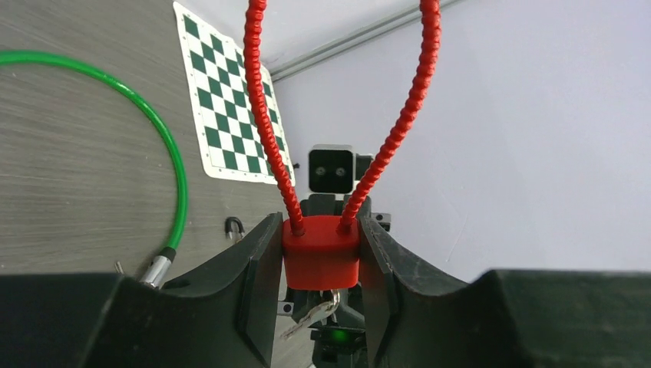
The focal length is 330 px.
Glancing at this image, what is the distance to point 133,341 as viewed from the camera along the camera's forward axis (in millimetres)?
38

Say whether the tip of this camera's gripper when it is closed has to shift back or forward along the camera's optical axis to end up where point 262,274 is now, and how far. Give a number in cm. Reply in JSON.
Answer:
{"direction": "back", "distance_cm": 5.6}

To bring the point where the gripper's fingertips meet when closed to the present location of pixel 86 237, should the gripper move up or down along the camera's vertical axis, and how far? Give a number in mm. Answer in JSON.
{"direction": "down", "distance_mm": 36}

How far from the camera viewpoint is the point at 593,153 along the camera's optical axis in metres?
0.662

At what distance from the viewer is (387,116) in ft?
2.704

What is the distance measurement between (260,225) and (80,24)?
444 mm

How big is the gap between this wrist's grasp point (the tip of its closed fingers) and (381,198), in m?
0.670

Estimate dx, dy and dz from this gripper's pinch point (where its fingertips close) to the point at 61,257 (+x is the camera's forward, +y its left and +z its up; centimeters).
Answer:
(16.3, 24.8, -5.1)

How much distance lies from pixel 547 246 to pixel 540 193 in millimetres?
109

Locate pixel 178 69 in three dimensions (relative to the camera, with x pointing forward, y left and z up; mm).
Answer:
(551, 246, 193)

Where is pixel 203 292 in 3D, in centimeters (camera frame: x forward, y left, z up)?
(6.4, 2.3, -2.1)

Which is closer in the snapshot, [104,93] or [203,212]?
[104,93]

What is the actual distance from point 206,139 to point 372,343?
53.2 cm

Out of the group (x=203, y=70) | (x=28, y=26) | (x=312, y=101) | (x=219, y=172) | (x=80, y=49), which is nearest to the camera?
(x=28, y=26)

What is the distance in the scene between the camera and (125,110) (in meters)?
0.430

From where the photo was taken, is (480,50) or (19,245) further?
(480,50)

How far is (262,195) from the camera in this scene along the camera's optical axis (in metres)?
0.686

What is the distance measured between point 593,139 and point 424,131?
1.093 feet

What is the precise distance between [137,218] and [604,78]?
88.0cm

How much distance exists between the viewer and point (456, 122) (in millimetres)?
763

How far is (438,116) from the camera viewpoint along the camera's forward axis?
0.779 meters

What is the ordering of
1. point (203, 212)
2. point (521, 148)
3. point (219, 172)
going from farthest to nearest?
point (521, 148)
point (219, 172)
point (203, 212)

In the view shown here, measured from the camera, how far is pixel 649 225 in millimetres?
618

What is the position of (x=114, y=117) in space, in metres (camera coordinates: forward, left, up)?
(0.411, 0.264, 0.084)

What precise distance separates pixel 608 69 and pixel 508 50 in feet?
0.627

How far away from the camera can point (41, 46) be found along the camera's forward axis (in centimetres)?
35.3

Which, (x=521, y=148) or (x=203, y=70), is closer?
(x=203, y=70)
